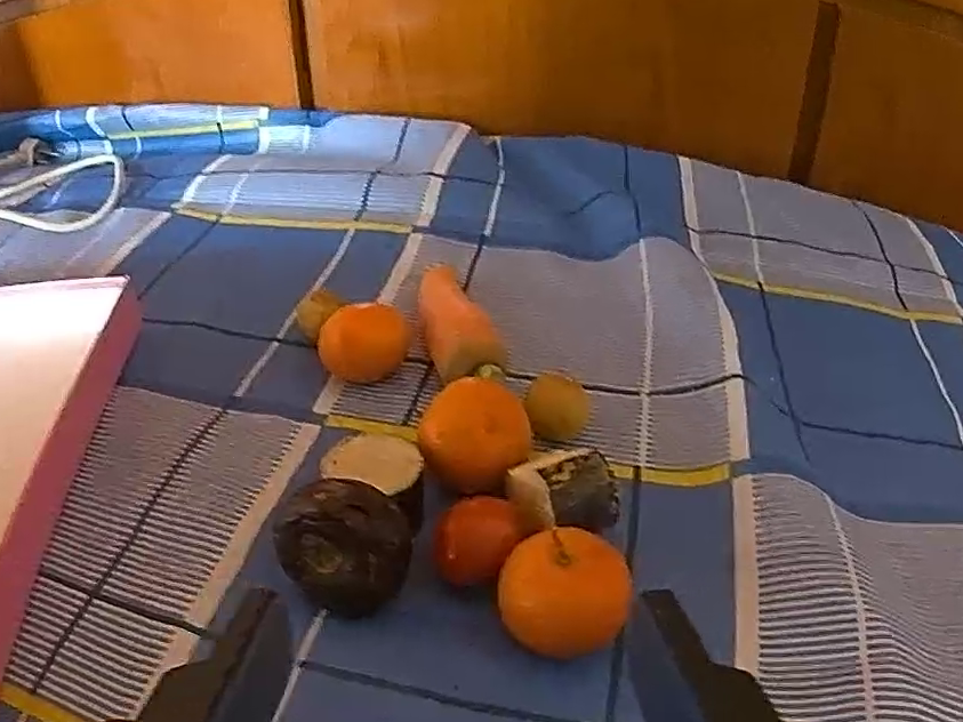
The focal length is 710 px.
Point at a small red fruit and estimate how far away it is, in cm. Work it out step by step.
Position in the image: (475, 539)
Endpoints: (445, 579), (505, 497)
Size in the image = √((505 - 445)² + (579 - 497)²) = 102 px
Physical size ≈ 3.2 cm
Distance from the camera = focal length × physical size / size in the image = 710 × 3.2 / 102 = 22.3 cm
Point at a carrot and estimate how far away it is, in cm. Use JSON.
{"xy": [458, 326], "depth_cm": 29.1}
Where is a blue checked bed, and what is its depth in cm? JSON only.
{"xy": [873, 349], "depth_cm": 31.8}
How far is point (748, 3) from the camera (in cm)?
39.6
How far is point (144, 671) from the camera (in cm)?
19.3
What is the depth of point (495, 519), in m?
0.215
